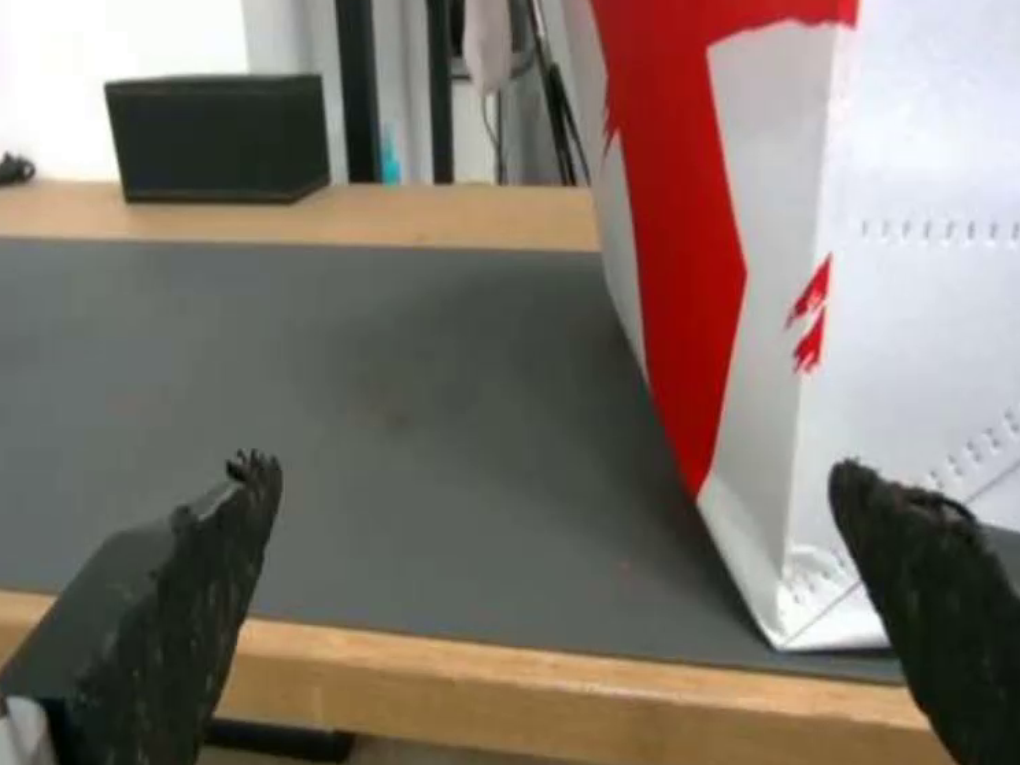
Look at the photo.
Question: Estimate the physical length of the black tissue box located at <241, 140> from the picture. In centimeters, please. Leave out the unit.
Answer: 22.8

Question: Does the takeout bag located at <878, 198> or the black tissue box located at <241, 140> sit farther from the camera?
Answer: black tissue box

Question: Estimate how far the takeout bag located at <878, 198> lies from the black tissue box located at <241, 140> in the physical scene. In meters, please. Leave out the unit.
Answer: 0.696

